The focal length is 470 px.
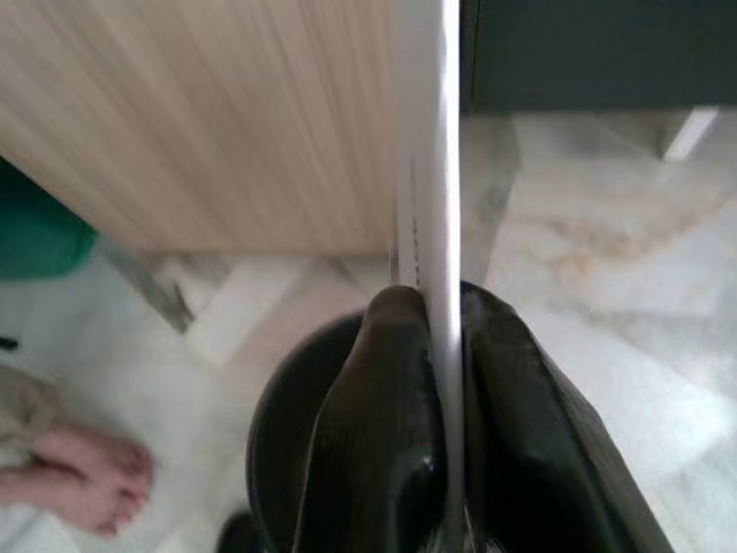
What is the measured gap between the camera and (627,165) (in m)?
0.85

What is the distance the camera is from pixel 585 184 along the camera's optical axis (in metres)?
0.84

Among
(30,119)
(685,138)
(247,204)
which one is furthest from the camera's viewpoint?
(685,138)

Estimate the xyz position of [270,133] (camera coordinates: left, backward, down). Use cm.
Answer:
(10.6, -50.1, -15.0)

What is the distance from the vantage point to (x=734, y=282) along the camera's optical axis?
738 millimetres

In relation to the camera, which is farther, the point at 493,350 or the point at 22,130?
the point at 22,130

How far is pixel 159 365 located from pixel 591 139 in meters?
0.90

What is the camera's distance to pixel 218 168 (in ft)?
1.86

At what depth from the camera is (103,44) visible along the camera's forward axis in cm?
41.6

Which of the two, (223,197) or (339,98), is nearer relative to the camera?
(339,98)

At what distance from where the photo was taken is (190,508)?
2.315ft

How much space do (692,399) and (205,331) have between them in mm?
780

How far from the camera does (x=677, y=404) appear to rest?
66.9 centimetres

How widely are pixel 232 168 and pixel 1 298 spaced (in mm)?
696

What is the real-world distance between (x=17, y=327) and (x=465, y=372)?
42.67 inches

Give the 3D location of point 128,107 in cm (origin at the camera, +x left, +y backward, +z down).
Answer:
(25.3, -48.8, -17.4)

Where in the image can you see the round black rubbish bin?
(288,426)

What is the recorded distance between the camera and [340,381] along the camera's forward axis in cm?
6.2
